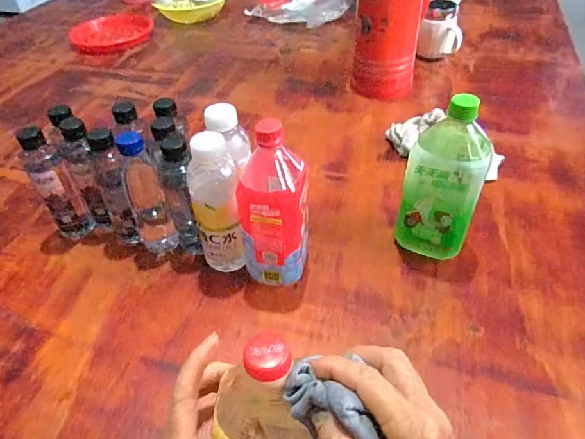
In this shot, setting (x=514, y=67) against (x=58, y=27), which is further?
(x=58, y=27)

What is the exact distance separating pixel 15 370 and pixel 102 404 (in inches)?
5.00

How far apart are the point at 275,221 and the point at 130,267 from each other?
0.250 meters

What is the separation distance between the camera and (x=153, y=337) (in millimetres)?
516

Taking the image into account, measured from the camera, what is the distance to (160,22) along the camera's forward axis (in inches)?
53.20

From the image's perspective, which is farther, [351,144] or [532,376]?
[351,144]

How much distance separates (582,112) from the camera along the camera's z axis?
85.9 centimetres

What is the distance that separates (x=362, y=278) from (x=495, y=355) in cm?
17.6

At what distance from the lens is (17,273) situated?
23.43 inches

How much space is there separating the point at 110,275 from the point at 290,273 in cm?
25.6

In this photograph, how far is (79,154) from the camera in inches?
23.30

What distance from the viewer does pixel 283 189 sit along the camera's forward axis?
46.9 cm

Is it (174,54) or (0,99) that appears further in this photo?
(174,54)

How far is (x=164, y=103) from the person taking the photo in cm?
60.2

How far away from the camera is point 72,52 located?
125.3 cm

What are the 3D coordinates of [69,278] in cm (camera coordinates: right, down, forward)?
(-31.6, 8.3, 58.7)

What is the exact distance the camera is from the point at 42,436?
43.2cm

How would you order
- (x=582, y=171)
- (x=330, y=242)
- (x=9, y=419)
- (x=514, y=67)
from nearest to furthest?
(x=9, y=419) < (x=330, y=242) < (x=582, y=171) < (x=514, y=67)

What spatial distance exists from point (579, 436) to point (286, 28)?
3.716 ft

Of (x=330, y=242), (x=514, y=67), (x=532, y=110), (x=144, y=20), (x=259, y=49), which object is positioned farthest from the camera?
(x=144, y=20)

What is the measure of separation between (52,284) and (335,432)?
1.615 feet

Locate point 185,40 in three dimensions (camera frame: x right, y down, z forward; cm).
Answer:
(-32.2, -53.3, 127.1)

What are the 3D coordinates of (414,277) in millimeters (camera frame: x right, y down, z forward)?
(163, 78, 580)
